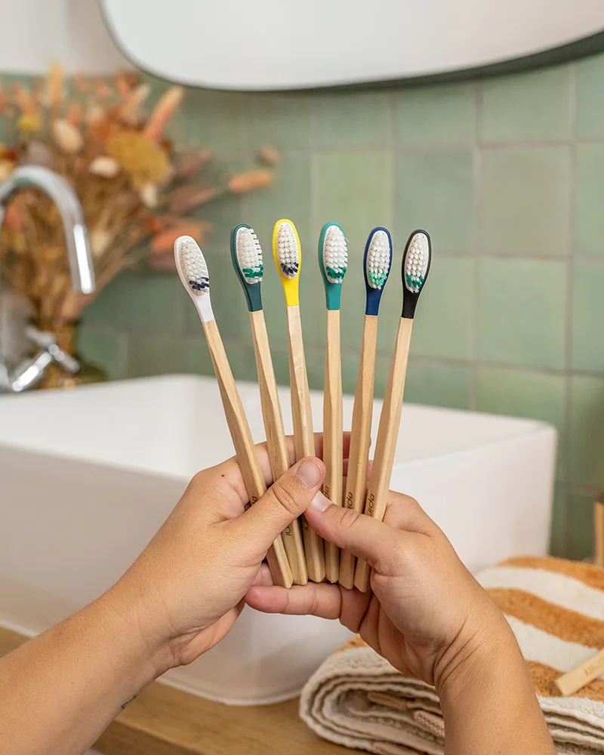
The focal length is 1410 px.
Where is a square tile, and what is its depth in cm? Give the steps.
Position in the image: (525, 201)
Endpoints: (522, 256), (527, 147)
Apparent span = √((527 - 522)² + (256 - 147)²) = 109 px
Actual span ≈ 9.5 cm
Depth = focal length · actual span / apparent span = 1410 · 9.5 / 109 = 122.9 cm
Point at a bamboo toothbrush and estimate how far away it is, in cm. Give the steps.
Position in the image: (396, 387)
Endpoints: (360, 590), (420, 230)
Apparent span = √((420 - 360)² + (590 - 230)²) = 365 px
Actual span ≈ 19.7 cm
Depth = focal length · actual span / apparent span = 1410 · 19.7 / 365 = 76.1 cm
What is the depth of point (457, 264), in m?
1.293
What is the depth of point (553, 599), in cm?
94.6
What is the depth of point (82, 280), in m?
1.312
